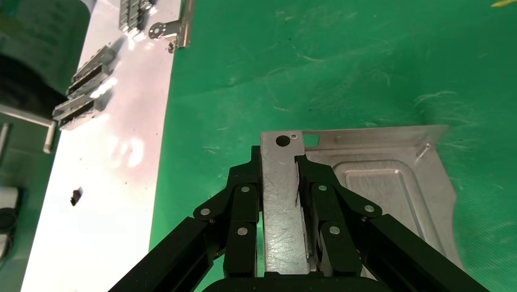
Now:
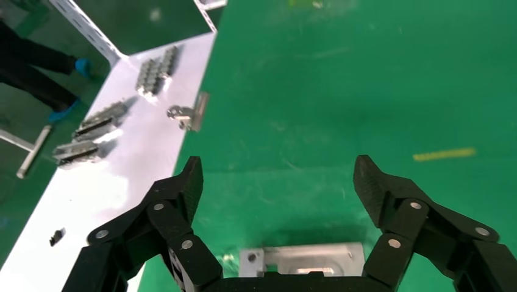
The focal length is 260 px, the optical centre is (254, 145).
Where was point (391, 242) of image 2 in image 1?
on the gripper
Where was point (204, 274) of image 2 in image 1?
on the gripper
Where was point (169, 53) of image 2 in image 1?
out of view
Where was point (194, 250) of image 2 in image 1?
on the gripper
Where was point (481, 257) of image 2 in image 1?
on the gripper
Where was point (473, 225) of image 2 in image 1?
on the gripper
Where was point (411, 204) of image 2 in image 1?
on the gripper
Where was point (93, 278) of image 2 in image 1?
on the gripper
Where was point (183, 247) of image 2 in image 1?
on the gripper
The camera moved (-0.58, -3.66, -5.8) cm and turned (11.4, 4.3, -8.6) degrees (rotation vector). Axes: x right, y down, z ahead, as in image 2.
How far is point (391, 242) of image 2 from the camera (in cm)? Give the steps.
Same point in image 1: it moves with the camera, so can't triangulate
Estimated depth ≈ 8.7 cm
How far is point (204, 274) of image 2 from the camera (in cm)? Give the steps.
Same point in image 1: it moves with the camera, so can't triangulate
Estimated depth ≈ 7.8 cm
